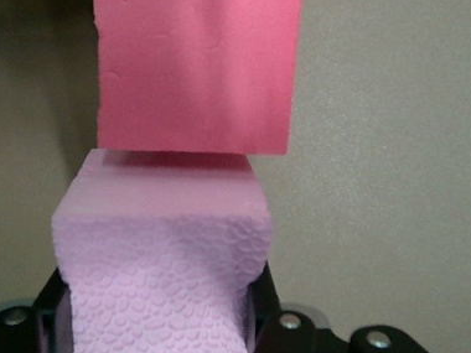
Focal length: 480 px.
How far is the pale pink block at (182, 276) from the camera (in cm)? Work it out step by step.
Actual size ≈ 5.4 cm
Opposite edges: (63, 276), (257, 276)
Apparent size = 257 − 63 = 194 px
Depth = focal length × actual size ÷ apparent size = 480 × 5.4 ÷ 194 = 13.4 cm
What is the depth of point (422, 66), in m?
0.192
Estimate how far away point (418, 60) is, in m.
0.191
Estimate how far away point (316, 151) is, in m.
0.205
